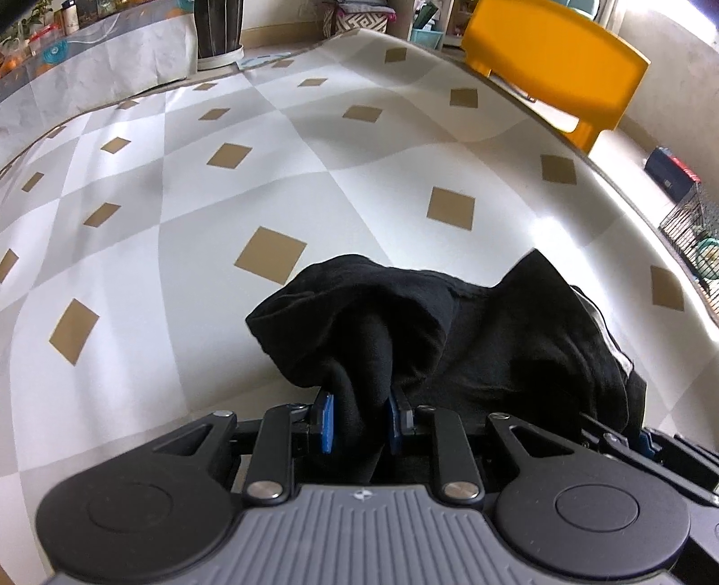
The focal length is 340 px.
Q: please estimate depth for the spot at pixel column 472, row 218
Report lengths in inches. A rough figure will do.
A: 12 inches.
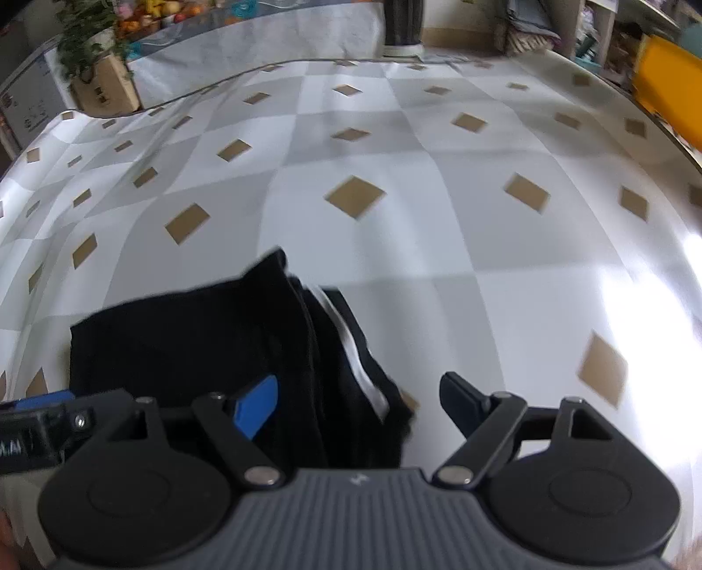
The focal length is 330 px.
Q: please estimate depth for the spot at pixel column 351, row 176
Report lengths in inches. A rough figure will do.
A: 12 inches.
